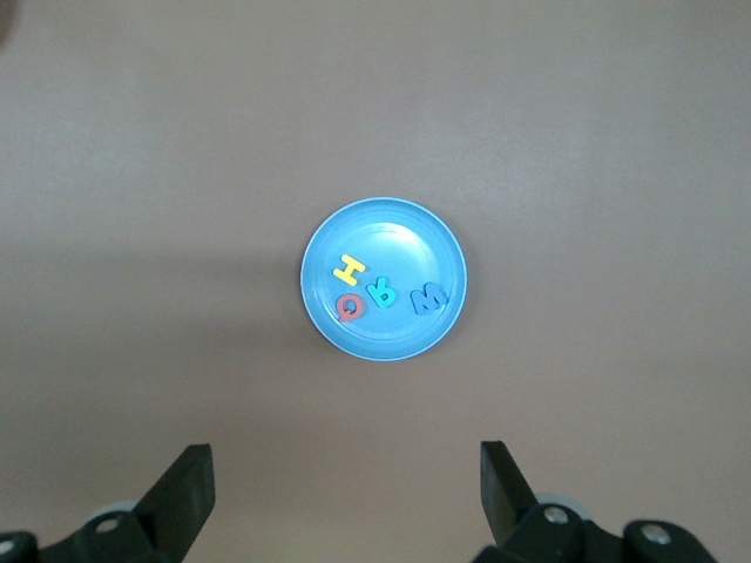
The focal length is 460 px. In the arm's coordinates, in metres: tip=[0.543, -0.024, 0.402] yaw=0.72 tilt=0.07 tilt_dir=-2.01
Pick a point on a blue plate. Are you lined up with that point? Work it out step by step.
Blue plate: at (384, 269)
Going straight down, the gripper lands at: (386, 285)
Error right in the picture ~ -0.003 m
Error up in the picture ~ 0.020 m
Picture right, in the arm's axes = (cos(yaw), sin(yaw)) = (cos(0.72), sin(0.72)) = (0.752, 0.659)
Picture up, in the arm's axes = (-sin(yaw), cos(yaw)) = (-0.659, 0.752)
Move = error right * picture right + error up * picture up = -0.003 * (0.752, 0.659) + 0.020 * (-0.659, 0.752) = (-0.015, 0.013) m
New position = tip + move = (0.543, -0.024) + (-0.015, 0.013) = (0.528, -0.011) m
Length of the move = sqrt((-0.015)**2 + 0.013**2) = 0.01985 m
Lined up (within 0.02 m)? 0.01985 < 0.02, so yes
